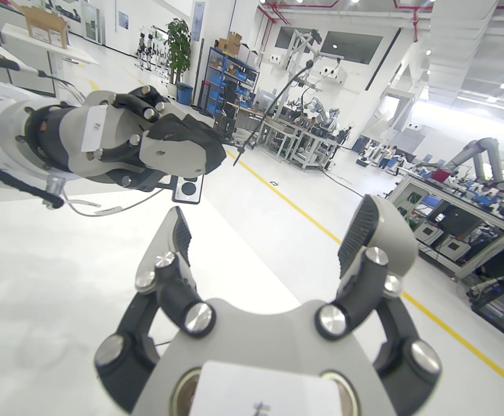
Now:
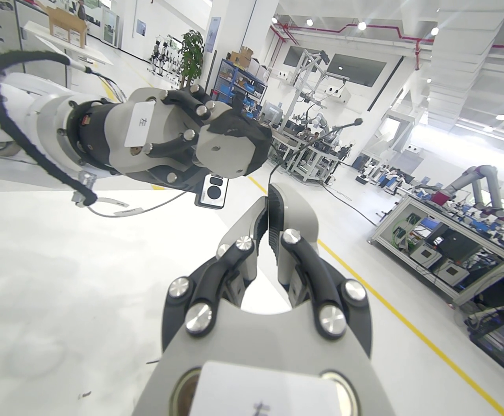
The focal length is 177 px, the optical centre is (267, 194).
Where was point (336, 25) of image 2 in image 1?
[328, 0]
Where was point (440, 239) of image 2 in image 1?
[442, 216]
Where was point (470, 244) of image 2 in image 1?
[472, 219]
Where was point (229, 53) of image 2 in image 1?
[217, 40]
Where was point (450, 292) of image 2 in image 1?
[452, 266]
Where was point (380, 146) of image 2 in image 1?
[380, 126]
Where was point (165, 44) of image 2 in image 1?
[150, 36]
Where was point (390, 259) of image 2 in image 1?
hidden
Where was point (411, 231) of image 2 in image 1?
[413, 210]
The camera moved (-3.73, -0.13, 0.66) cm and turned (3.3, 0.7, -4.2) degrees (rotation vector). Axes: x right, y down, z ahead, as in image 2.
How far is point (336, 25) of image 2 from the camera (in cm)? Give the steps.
Match in image 1: (328, 0)
Lens distortion: small
Corrected for the turn = (328, 0) rotated by (-3.3, -0.7, 4.2) degrees = (335, 26)
Parallax in x = 335 - 336 = -1 px, too small to triangulate
Depth by eye ≈ 570.4 cm
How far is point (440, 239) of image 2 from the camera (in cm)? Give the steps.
Match in image 1: (442, 216)
Lens distortion: small
Corrected for the turn = (442, 216) rotated by (-3.3, -0.7, 4.2) degrees = (437, 239)
Parallax in x = 437 - 440 = -3 px, too small to triangulate
Depth by eye ≈ 273.2 cm
